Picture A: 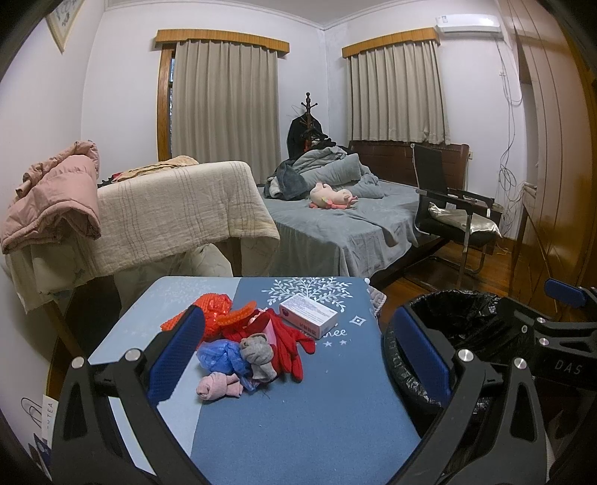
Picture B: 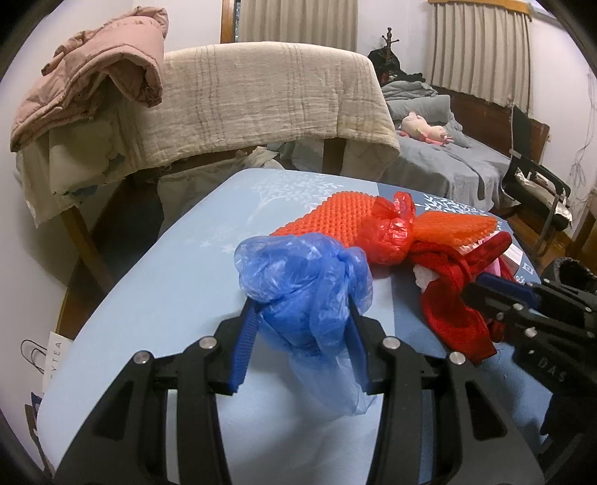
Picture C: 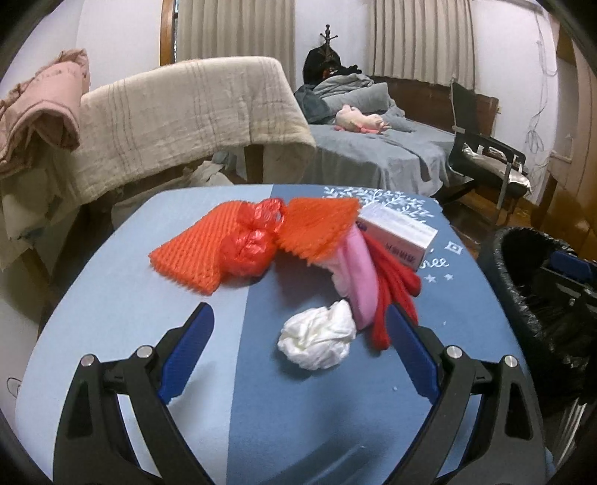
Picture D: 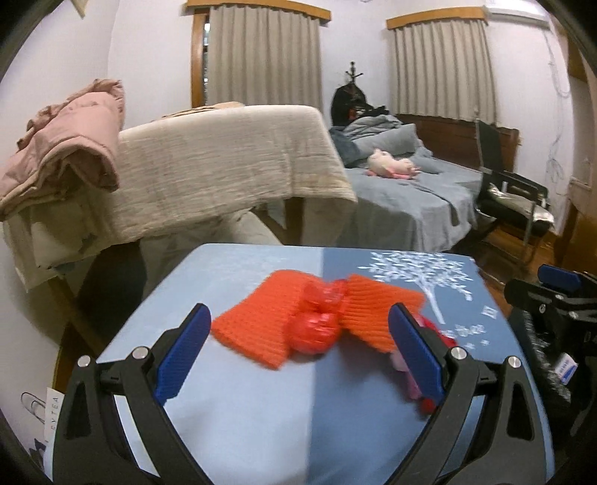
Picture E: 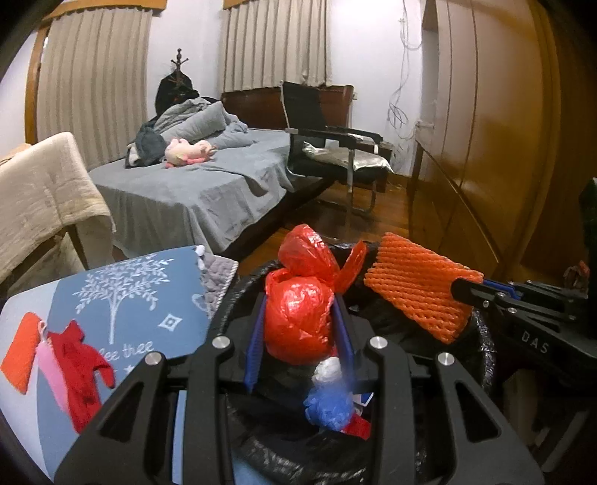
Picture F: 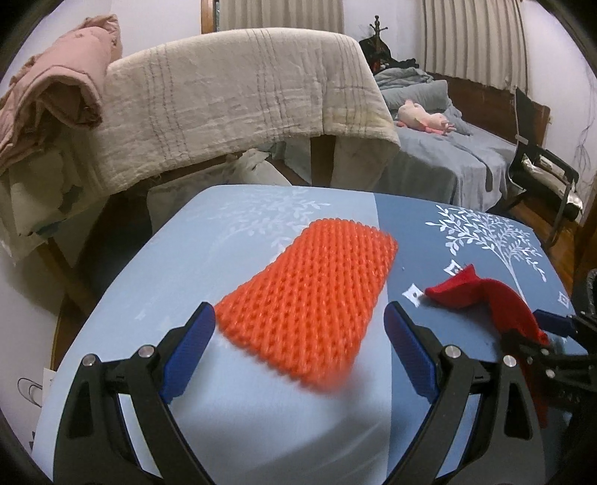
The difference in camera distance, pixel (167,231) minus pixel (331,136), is -0.28 m.
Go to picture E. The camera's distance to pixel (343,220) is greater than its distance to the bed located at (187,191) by 0.80 m.
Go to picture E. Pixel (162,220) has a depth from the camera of 0.81 m.
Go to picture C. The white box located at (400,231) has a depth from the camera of 0.25 m.
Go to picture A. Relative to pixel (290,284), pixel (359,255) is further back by 0.52 m.
